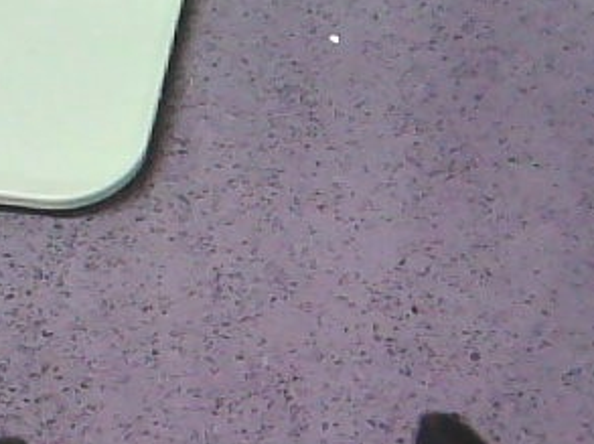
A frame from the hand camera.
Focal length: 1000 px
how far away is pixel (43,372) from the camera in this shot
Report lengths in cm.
approx. 34.3 centimetres
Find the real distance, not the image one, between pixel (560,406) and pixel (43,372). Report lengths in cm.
approx. 17.8 centimetres
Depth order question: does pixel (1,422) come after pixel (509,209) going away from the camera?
nope
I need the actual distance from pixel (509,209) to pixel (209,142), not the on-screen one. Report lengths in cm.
approx. 12.2 centimetres
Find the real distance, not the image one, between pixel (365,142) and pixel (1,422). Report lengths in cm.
approx. 18.3 centimetres
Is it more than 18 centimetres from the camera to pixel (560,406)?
yep
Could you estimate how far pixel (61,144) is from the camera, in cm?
approx. 40.3 centimetres
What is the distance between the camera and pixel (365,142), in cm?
approx. 41.5 centimetres
